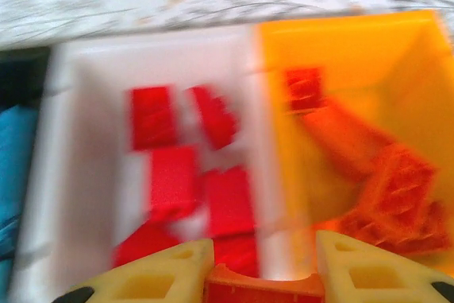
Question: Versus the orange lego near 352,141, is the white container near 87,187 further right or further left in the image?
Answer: left

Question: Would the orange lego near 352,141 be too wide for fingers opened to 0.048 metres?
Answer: no

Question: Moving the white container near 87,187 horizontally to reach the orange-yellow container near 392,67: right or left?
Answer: right

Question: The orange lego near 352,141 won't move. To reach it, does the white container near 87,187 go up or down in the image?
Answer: up

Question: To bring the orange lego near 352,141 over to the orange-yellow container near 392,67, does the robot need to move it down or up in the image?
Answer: up

